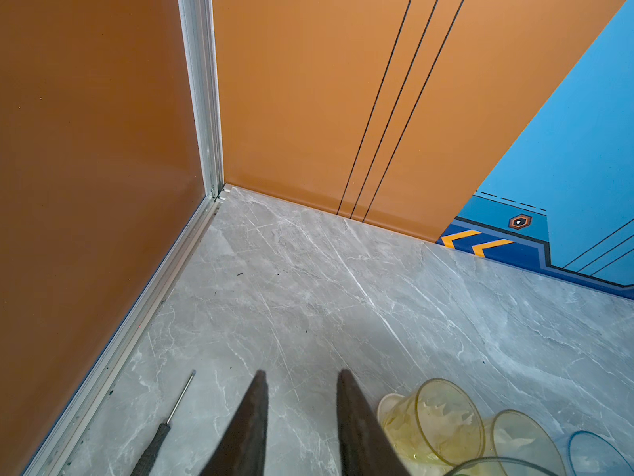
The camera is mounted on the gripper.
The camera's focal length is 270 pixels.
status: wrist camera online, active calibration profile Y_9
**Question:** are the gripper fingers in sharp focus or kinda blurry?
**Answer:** kinda blurry

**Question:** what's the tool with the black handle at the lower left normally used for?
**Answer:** turning screws

**Question:** What distance is the screwdriver near 163,428 from the camera at (mm)? Roughly is fine. Return JSON.
**Answer:** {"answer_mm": 361}

**Question:** What's the z-distance of the spot at 333,210 from the camera (mm)? Roughly is fine. Return JSON.
**Answer:** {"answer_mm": 727}

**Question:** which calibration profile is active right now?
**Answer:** the active calibration profile is Y_9.

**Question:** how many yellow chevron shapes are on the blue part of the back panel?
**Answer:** two

